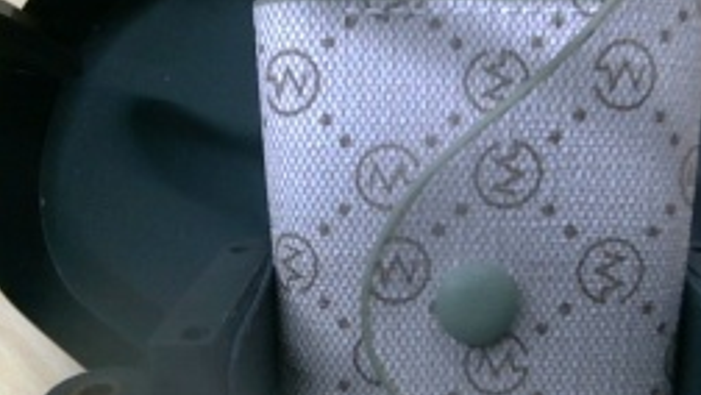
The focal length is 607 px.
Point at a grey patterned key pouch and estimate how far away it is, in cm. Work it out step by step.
Position in the image: (474, 290)
Edge pixels: (273, 247), (685, 247)
Size in pixels = 685 - 273 = 412 px
Physical size: about 4.9 cm
Distance = focal length * physical size / size in pixels = 607 * 4.9 / 412 = 7.2 cm
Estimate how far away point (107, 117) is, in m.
0.254
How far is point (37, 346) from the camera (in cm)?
25.4
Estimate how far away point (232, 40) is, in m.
0.225
